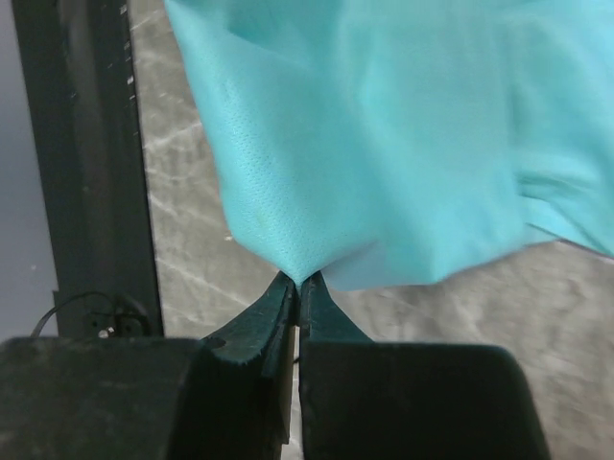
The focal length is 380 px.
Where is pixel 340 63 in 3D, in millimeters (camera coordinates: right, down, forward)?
(15, -96, 220)

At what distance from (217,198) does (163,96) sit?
9.0 cm

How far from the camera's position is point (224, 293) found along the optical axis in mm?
299

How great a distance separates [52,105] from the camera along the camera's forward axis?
32.4 cm

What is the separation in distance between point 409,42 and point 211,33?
12.8 cm

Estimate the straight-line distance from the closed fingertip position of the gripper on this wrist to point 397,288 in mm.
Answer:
122

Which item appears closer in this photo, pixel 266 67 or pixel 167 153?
pixel 266 67

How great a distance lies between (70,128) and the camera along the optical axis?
12.63 inches

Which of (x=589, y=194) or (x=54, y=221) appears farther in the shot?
(x=54, y=221)

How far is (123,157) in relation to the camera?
12.19 inches

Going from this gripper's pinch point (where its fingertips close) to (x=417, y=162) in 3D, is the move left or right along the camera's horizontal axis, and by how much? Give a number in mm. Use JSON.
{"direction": "right", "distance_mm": 64}

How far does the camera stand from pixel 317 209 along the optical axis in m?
0.14

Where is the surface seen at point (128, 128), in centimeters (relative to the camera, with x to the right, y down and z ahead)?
(-15.1, -8.0, 30.4)

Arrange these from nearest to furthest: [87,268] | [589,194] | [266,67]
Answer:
[266,67]
[589,194]
[87,268]

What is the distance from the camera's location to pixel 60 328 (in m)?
0.37

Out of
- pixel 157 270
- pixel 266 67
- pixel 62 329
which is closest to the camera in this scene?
pixel 266 67

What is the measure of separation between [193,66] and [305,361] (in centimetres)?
12.5

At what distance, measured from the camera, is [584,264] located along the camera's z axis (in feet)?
0.70

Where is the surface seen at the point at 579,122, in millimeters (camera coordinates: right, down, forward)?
(137, -55, 192)

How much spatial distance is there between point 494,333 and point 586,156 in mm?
116

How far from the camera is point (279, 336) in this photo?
0.08m

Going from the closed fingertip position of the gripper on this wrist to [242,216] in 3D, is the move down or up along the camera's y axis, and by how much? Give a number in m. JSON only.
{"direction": "up", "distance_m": 0.023}

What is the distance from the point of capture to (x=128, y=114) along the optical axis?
302 millimetres

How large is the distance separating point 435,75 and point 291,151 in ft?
0.40

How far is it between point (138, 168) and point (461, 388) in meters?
0.32

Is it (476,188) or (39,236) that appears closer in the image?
(476,188)

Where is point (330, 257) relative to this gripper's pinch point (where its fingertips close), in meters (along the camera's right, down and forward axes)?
(0.011, -0.008, -0.011)
